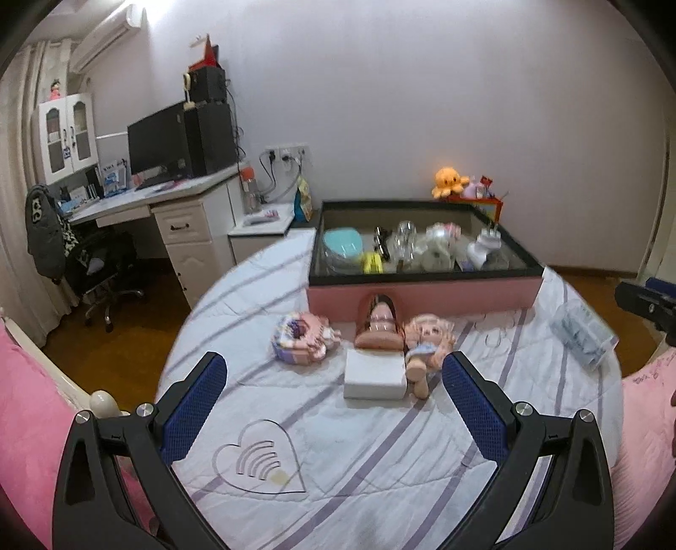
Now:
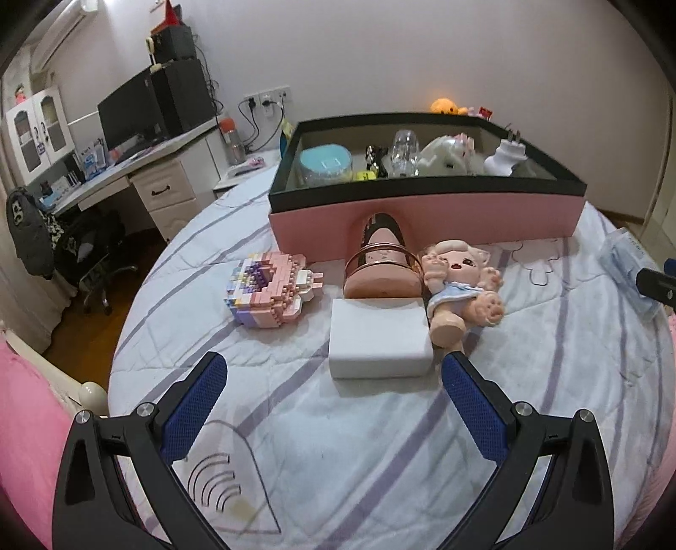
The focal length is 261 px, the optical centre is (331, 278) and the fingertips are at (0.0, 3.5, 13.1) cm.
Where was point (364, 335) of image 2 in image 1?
[366, 371]
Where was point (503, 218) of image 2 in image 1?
[470, 298]
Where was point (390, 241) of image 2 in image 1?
[386, 315]
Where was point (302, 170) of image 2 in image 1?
[324, 248]
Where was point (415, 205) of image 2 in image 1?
[406, 289]
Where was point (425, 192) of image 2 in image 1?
[414, 280]
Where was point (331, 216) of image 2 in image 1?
[347, 293]
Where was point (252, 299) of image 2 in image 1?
[293, 344]
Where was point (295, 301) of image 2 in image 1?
[322, 348]
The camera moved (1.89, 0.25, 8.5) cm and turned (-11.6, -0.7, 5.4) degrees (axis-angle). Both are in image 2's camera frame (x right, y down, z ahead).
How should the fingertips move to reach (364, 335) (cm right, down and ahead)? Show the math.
Same point in image 1: (366, 371)
Lens distortion: too large to triangulate
Depth by eye ≈ 11.5 cm
Right of the camera = (x − centre x) × depth ÷ focal length = (364 − 331) × 11.5 ÷ 261 = 1.5 cm
Down from the camera = (y − centre y) × depth ÷ focal length = (335 − 278) × 11.5 ÷ 261 = 2.5 cm
Offset = (right, down, depth) − fingertips = (1.5, 2.5, 11.5) − (0.0, 3.5, 13.1) = (1.5, -1.0, -1.6) cm
Is that point where the fingertips would close? maybe
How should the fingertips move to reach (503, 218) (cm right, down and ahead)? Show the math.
Same point in image 1: (470, 298)
Lens distortion: too large to triangulate
Depth by eye ≈ 16.8 cm
Right of the camera ≈ 13.4 cm
Down from the camera ≈ -4.7 cm
Offset = (right, down, depth) − fingertips = (13.4, -4.7, 16.8) − (0.0, 3.5, 13.1) = (13.4, -8.2, 3.7) cm
Is that point where the fingertips would close? no
